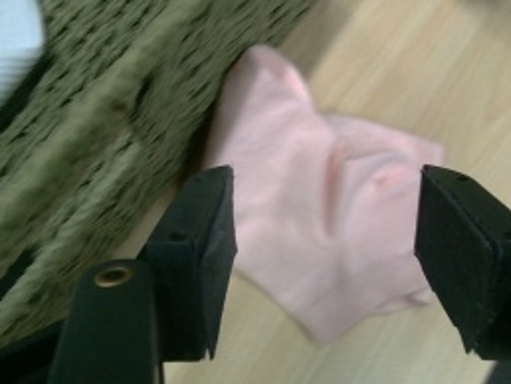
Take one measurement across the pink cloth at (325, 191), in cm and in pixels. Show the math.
True size ≈ 9.9 cm
Edge pixels: (267, 292), (366, 123)
Apparent size = √((366 − 267)² + (292 − 123)²) = 196 px
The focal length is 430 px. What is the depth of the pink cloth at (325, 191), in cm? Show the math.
Distance from the camera = focal length × true size / apparent size = 430 × 9.9 / 196 = 21.7 cm
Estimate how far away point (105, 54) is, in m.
0.209
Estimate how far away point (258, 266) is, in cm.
20.9
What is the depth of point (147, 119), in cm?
12.1
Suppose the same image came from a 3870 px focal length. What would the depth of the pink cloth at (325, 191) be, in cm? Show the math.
Distance from the camera = focal length × true size / apparent size = 3870 × 9.9 / 196 = 195.5 cm
